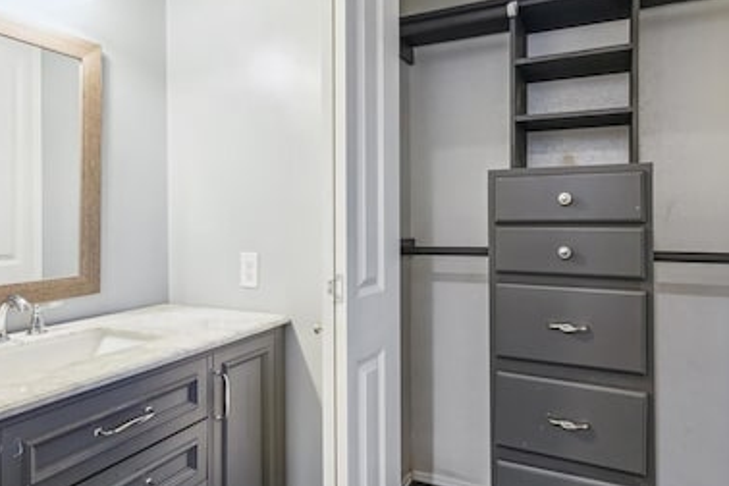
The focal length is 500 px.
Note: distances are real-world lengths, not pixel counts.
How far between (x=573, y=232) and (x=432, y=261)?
0.86 metres

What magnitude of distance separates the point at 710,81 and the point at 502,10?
0.80 m

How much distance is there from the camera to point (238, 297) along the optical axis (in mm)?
1942

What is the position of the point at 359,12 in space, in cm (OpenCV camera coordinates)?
(-1, -65, 139)

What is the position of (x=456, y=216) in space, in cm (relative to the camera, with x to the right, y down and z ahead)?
(41, -12, 225)

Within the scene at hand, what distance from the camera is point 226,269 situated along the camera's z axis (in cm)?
196

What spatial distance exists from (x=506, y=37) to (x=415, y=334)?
138cm

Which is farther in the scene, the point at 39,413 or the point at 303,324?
the point at 303,324

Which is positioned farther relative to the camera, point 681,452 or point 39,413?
point 681,452

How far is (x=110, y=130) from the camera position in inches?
73.0

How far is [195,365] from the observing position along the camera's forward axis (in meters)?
1.45

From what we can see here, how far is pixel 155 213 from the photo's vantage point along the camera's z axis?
6.67 feet

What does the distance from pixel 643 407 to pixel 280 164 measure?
1388 millimetres

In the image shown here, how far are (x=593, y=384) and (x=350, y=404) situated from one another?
0.74 m

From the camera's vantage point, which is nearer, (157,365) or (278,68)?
(157,365)

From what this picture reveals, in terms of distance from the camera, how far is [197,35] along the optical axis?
1963 millimetres

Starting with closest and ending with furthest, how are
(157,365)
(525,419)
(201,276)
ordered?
(157,365)
(525,419)
(201,276)

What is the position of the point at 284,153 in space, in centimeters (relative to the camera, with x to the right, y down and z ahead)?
(-29, -33, 180)

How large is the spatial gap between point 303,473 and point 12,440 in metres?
1.03

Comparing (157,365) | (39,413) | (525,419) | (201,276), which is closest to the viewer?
(39,413)

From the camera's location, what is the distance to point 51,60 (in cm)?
166

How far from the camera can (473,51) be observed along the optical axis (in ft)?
7.10

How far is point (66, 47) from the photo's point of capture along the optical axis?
5.53ft
